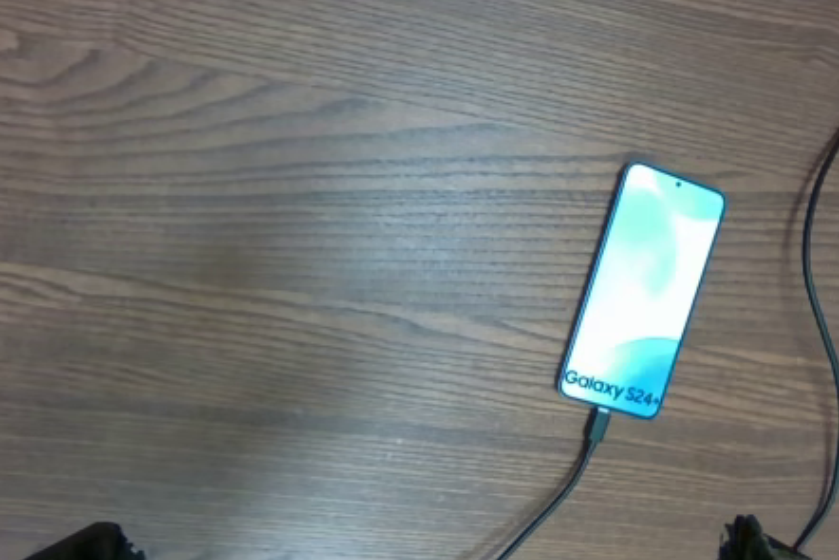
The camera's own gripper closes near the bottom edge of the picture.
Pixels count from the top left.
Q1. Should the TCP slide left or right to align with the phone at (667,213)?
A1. right

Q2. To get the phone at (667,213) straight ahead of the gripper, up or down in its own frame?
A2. down

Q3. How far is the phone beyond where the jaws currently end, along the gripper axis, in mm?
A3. 324

